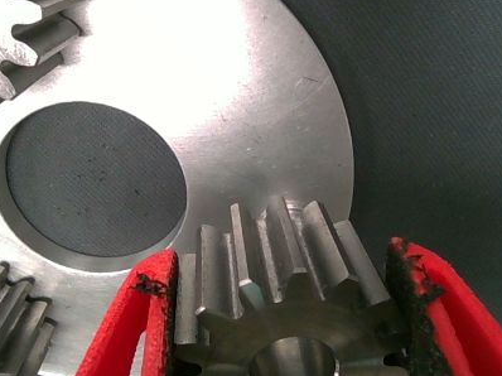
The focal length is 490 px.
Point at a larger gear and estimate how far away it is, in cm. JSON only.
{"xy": [289, 324], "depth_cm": 8.1}
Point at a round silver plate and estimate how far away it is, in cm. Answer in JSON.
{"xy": [191, 47], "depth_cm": 11.4}
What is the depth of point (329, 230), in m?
0.092
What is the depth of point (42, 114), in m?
0.123
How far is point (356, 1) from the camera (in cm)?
11.8
